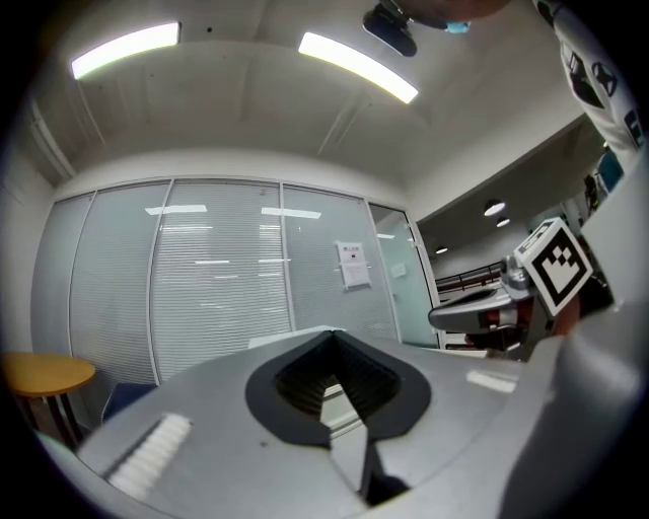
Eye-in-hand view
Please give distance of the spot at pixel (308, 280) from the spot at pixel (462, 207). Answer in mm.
5529 mm
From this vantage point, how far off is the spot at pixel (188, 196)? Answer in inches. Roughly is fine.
40 in
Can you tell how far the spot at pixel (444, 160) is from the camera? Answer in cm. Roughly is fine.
168 cm
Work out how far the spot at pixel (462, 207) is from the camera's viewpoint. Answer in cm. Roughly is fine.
379 cm
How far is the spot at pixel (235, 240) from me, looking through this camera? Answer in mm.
1103 mm
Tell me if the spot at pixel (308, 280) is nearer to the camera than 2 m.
yes
